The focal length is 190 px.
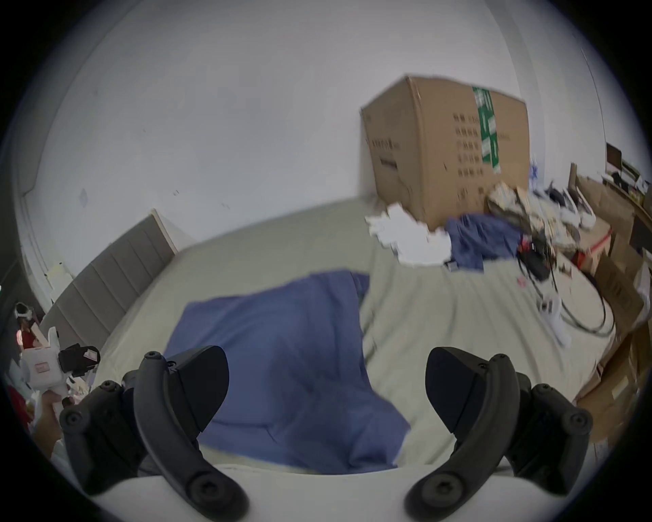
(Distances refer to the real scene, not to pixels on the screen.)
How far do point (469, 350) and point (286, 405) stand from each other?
0.341m

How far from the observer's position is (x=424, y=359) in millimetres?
286

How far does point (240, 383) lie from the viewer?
12.37 inches

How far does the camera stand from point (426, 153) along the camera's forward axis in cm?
42.6

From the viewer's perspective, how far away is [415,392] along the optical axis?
0.802ft

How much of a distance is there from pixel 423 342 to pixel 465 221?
0.431m

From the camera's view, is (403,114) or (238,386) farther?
(403,114)

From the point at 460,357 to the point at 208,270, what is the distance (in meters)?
0.916

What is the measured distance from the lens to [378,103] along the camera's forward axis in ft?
1.867

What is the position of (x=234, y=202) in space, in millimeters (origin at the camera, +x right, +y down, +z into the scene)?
(-563, -367, 1077)

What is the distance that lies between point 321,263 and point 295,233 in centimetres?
30.1

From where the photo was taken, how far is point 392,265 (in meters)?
0.508

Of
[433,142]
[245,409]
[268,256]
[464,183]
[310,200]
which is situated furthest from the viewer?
[310,200]

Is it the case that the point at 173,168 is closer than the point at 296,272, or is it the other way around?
the point at 296,272

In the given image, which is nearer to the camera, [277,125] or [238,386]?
[238,386]

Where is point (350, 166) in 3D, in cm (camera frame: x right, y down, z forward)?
(14.3, -53.8, 100.4)

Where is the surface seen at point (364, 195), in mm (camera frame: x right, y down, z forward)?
(228, -388, 1078)

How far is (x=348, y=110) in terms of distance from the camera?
0.825 m

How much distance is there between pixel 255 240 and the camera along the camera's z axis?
900 millimetres

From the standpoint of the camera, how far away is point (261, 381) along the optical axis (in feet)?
1.035

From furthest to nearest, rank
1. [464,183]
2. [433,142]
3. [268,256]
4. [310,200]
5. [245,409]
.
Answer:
[310,200], [268,256], [464,183], [433,142], [245,409]

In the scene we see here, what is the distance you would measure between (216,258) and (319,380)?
78.6 cm

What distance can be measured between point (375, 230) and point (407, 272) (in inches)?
9.79
